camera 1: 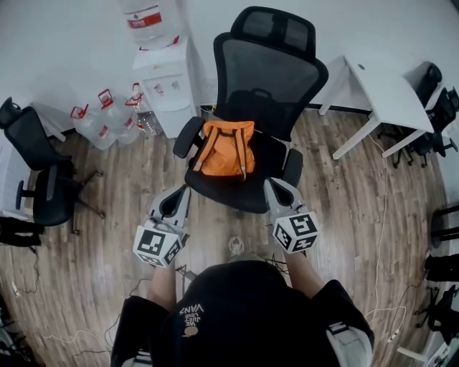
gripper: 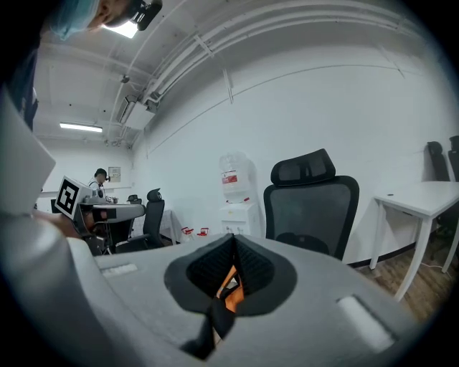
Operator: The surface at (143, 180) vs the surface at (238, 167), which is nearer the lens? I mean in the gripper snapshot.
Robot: surface at (238, 167)
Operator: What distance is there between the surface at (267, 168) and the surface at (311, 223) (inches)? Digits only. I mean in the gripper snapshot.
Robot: 26.9
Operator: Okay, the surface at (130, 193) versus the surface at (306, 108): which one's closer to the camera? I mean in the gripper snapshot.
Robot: surface at (306, 108)
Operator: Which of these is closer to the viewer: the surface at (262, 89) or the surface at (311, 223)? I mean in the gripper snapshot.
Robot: surface at (311, 223)
